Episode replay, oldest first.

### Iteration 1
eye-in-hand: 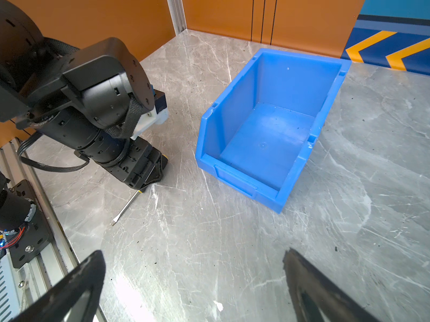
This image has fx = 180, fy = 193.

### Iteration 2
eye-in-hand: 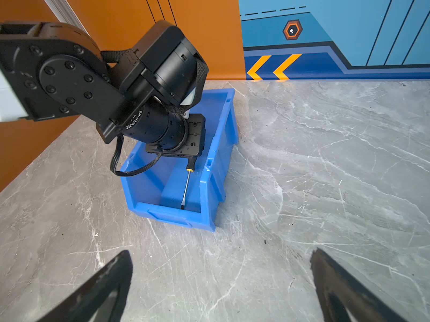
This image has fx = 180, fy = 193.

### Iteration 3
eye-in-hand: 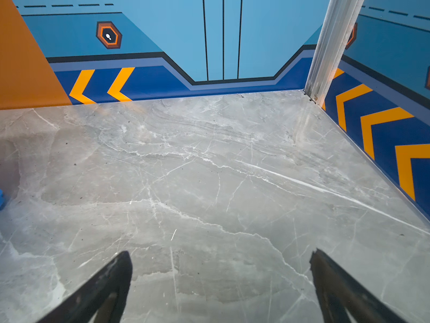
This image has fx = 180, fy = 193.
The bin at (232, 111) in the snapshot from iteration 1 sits 13.5 in from the camera.
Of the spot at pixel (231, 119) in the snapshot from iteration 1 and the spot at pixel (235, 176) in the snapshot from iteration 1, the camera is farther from the spot at pixel (231, 119) in the snapshot from iteration 1.
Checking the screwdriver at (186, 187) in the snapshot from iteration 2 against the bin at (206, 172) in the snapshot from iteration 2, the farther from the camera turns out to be the screwdriver.
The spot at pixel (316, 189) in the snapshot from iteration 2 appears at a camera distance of 12.4 in.
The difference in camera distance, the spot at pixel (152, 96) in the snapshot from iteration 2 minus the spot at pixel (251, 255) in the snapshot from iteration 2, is -3.3 in.
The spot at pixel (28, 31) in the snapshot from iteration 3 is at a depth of 13.3 in.
